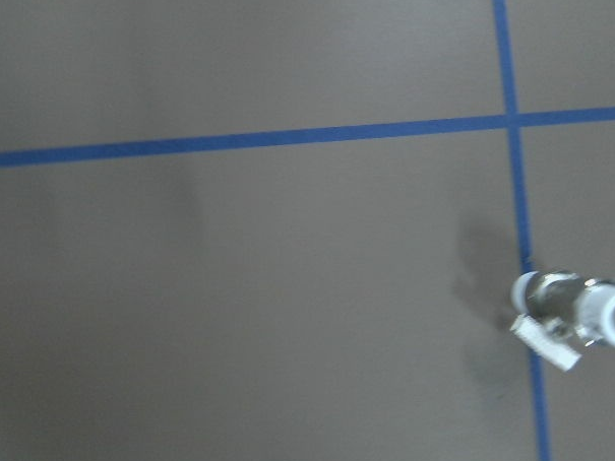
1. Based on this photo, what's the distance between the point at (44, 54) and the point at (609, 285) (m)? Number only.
0.393
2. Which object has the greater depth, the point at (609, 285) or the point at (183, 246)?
point at (183, 246)
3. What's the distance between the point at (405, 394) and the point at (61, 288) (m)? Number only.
0.258
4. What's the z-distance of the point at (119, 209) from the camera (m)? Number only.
0.330
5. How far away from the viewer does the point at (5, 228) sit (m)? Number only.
0.323
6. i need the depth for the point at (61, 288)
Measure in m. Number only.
0.328
